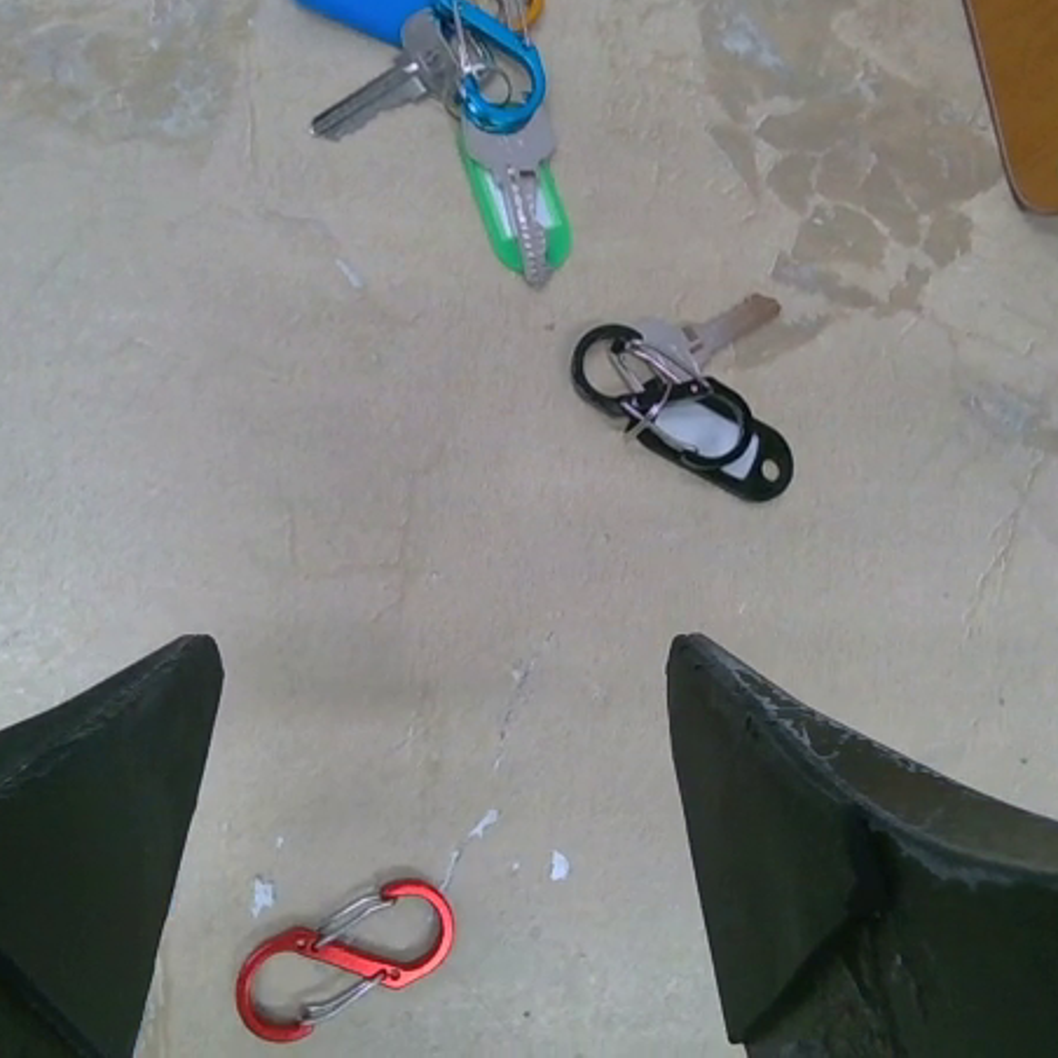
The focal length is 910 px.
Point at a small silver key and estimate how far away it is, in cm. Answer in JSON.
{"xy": [513, 157], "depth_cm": 24.1}
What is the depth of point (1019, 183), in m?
0.274
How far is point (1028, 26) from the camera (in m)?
0.262
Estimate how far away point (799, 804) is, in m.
0.088
